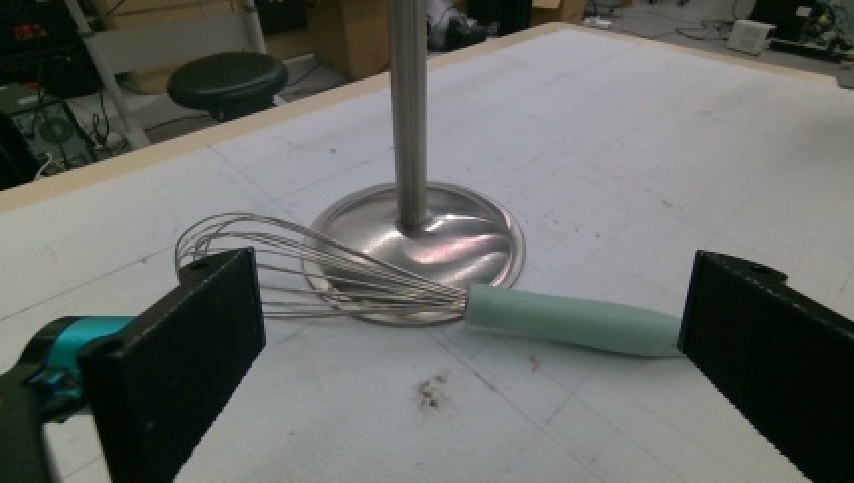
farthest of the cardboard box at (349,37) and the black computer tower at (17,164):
cardboard box
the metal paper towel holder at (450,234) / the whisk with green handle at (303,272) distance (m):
0.098
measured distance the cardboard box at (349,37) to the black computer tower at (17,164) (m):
1.420
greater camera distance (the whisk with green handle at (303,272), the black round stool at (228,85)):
black round stool
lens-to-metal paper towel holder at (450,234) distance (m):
0.294
